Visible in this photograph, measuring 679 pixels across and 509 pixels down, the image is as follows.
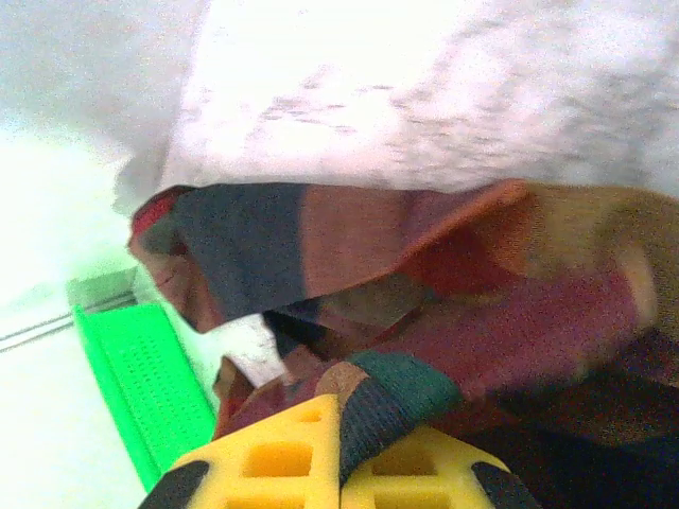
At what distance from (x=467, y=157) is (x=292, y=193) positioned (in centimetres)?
8.6

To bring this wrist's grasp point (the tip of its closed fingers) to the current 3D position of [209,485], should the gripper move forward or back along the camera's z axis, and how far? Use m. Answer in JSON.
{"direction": "back", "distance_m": 0.036}

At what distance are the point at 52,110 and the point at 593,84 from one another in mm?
277

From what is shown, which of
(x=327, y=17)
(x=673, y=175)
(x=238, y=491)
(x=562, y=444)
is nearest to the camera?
(x=238, y=491)

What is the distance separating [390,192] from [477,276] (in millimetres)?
48

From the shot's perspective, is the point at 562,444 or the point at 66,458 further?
the point at 66,458

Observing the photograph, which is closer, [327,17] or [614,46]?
[614,46]

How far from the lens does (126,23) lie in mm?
215

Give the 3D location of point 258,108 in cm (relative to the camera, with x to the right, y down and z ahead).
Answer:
(-4.4, -8.1, 22.5)

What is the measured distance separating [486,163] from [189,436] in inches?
19.63

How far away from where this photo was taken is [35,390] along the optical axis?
66.3 centimetres

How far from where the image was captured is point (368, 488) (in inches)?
2.25

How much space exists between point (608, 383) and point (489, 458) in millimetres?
66

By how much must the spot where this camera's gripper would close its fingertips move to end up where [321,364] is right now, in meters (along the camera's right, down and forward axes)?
(-0.010, 0.022, 0.133)

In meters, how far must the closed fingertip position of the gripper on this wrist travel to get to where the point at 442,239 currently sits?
0.068

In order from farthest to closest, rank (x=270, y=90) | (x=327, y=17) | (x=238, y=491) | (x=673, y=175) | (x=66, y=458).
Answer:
1. (x=66, y=458)
2. (x=270, y=90)
3. (x=327, y=17)
4. (x=673, y=175)
5. (x=238, y=491)

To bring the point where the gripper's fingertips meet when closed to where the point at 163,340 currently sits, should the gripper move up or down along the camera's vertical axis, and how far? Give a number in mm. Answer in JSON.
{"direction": "down", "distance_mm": 73}

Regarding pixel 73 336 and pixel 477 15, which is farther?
pixel 73 336

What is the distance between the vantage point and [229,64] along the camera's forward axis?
0.760 feet

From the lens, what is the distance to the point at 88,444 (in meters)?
0.669

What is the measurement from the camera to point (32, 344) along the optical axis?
0.681m

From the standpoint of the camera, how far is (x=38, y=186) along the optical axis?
307 mm

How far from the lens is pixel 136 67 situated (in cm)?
24.6

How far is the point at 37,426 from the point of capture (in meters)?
0.648

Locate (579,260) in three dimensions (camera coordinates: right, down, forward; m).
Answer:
(0.057, 0.001, 0.098)

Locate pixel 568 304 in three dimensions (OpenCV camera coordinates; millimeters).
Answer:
(51, 10, 92)
